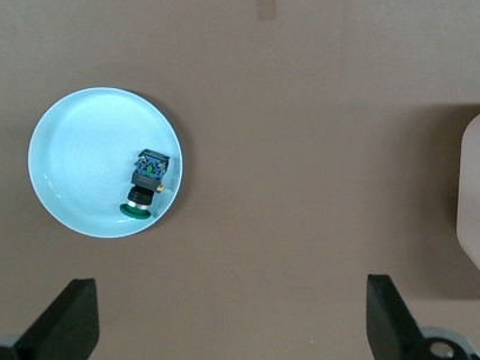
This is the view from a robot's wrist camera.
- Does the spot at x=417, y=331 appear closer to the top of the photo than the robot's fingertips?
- no
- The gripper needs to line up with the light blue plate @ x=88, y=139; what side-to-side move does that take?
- 8.1 in to the left
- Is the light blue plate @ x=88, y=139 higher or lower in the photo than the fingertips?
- higher
